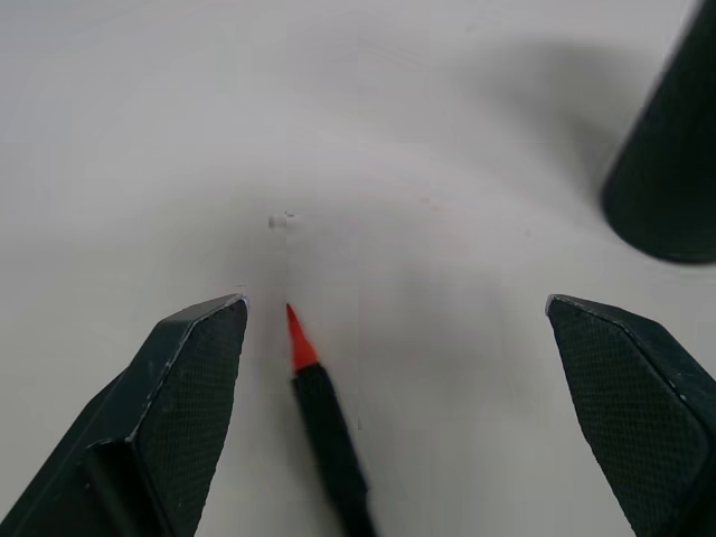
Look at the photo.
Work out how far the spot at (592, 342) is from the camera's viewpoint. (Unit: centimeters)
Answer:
8.5
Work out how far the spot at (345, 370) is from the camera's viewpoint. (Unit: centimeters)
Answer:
15.4
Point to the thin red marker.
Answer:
(319, 414)
